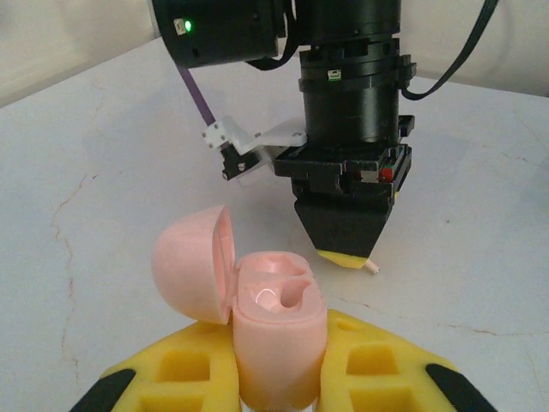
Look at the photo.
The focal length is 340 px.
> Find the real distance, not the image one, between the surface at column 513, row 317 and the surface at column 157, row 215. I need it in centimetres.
28.4 cm
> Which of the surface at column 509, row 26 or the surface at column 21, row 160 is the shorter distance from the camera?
the surface at column 21, row 160
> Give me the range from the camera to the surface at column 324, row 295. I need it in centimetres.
23.9 cm
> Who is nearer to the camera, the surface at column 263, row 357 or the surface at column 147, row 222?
the surface at column 263, row 357
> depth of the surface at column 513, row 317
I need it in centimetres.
22.8 cm
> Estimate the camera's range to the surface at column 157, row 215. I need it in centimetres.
29.8 cm
